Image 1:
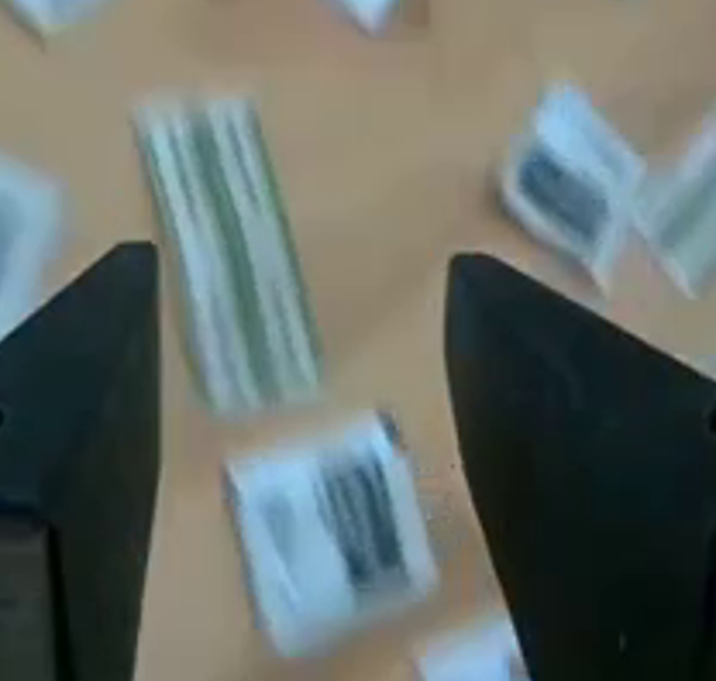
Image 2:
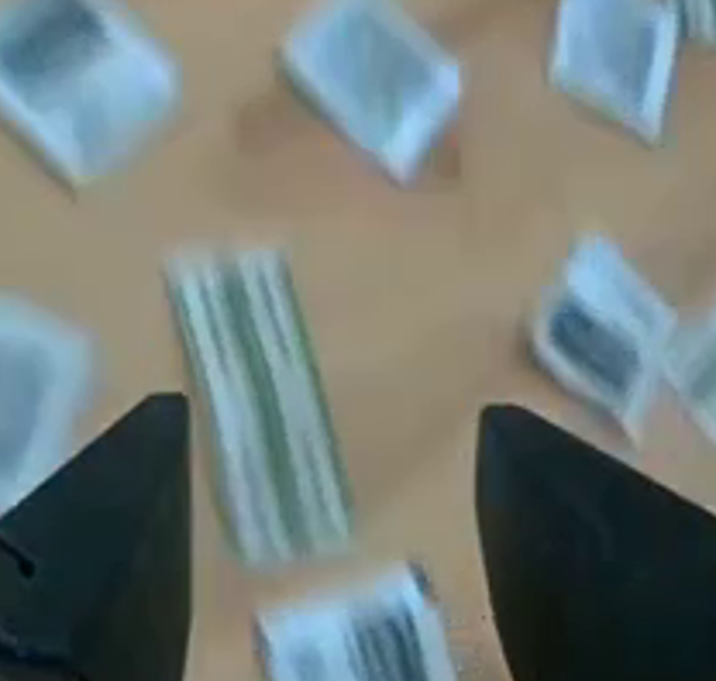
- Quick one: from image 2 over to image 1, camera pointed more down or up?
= down
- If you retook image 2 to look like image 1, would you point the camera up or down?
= down
